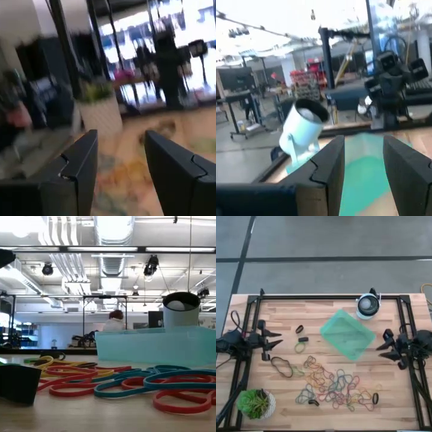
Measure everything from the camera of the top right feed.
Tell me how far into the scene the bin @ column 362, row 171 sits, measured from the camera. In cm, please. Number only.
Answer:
40.0
